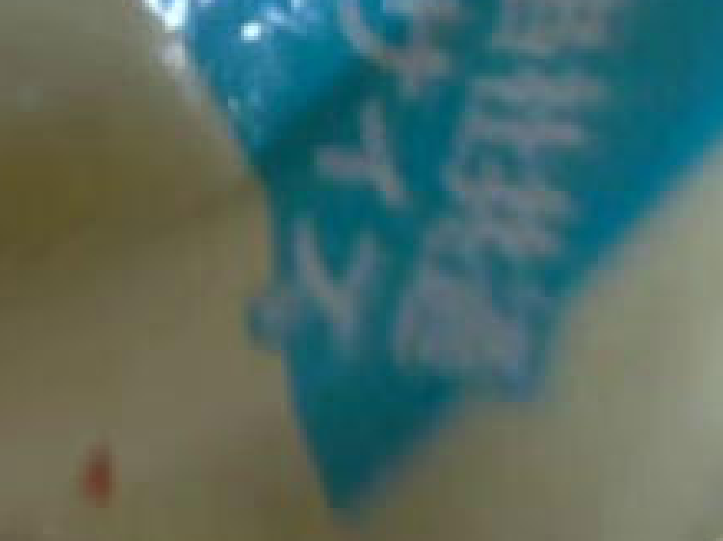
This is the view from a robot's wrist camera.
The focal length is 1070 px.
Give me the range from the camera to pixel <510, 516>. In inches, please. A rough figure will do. 4 inches.
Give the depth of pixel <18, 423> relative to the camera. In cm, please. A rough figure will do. 10 centimetres.
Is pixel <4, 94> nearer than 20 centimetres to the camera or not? Yep.
